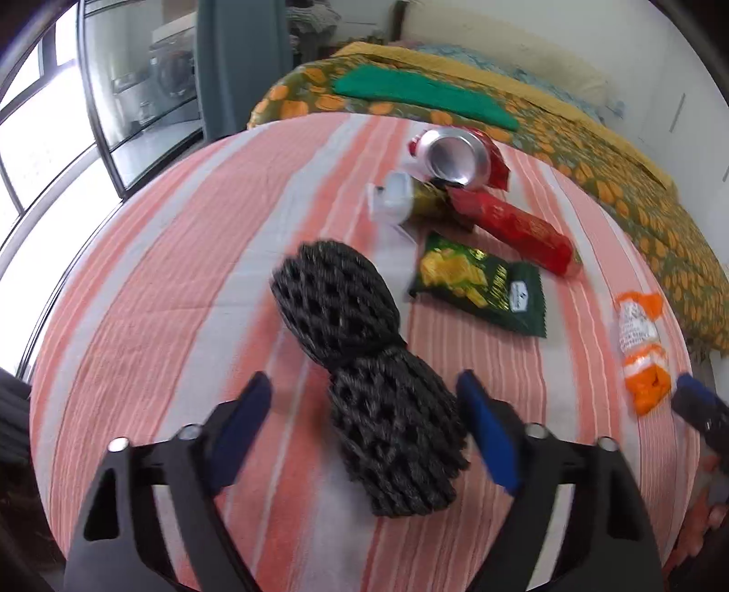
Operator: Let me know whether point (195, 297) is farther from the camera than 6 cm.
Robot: yes
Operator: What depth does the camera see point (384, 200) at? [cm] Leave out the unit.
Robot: 15.9
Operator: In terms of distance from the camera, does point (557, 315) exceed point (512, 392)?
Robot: yes
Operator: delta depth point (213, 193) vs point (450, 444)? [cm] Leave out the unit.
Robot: 11.6
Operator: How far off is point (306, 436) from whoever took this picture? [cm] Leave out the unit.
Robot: 11.1
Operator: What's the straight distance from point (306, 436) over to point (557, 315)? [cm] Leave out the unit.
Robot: 17.6
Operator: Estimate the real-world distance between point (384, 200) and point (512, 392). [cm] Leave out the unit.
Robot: 13.2
